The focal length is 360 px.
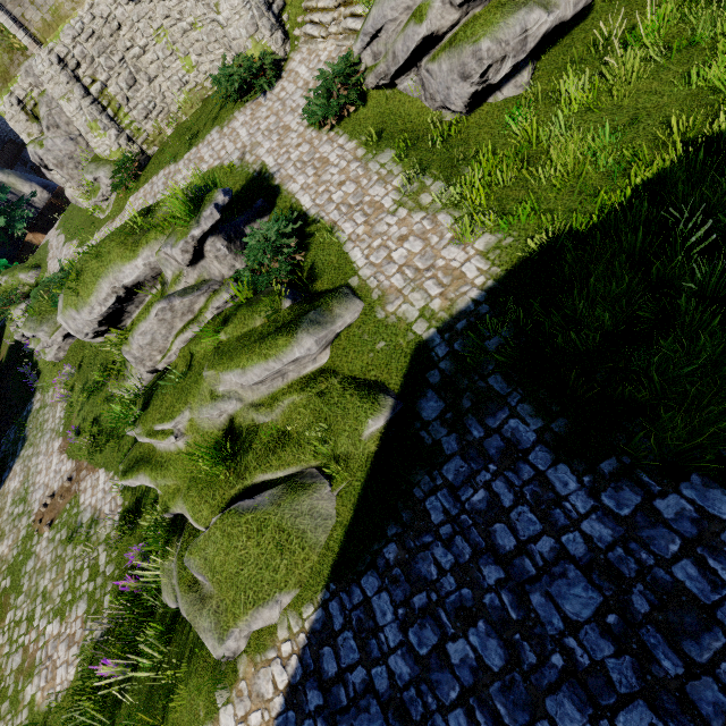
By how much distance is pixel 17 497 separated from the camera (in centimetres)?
1453

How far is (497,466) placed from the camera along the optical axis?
475 cm

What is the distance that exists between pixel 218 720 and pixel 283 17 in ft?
61.8

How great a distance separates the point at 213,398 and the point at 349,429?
2.93 meters

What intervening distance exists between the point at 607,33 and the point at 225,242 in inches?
345

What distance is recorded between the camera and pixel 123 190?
1595 centimetres

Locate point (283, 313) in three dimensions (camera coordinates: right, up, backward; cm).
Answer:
(-154, 95, -698)

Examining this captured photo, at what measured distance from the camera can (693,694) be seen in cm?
317

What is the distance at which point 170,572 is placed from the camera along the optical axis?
688 cm

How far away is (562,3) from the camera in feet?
22.0

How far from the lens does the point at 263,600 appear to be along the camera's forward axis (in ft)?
17.2

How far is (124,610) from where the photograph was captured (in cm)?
915

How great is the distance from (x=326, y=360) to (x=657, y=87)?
7378 mm

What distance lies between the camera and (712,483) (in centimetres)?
371

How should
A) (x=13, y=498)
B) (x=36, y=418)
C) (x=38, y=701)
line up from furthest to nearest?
(x=36, y=418) → (x=13, y=498) → (x=38, y=701)

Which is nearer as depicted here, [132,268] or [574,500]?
[574,500]

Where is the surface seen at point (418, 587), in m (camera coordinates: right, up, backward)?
(0.69, -2.82, -4.56)

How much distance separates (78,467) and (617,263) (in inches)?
666

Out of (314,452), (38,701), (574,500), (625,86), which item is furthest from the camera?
(38,701)

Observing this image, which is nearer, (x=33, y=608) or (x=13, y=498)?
(x=33, y=608)

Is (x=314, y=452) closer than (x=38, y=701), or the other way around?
(x=314, y=452)

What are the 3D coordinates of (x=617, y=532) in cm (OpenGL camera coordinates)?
(273, -182, -389)

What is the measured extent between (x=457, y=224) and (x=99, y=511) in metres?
13.4
